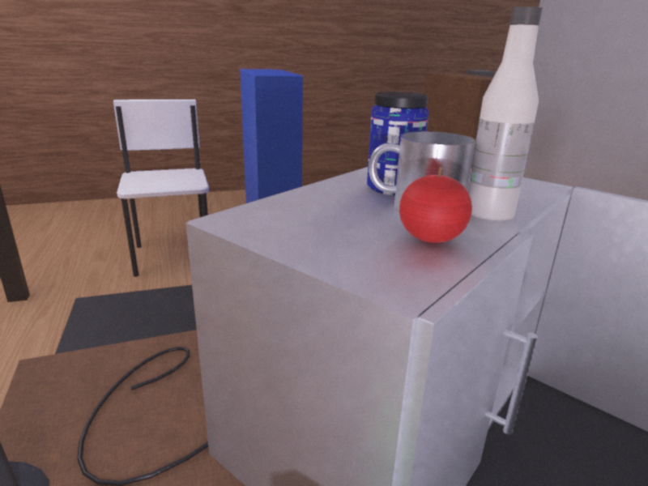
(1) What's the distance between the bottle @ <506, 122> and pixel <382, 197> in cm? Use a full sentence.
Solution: The direct distance between the bottle @ <506, 122> and pixel <382, 197> works out to 18.3 cm.
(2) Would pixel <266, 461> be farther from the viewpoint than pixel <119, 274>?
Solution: No
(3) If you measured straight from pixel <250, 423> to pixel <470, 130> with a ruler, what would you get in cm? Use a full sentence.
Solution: From pixel <250, 423> to pixel <470, 130> it is 200.3 cm.
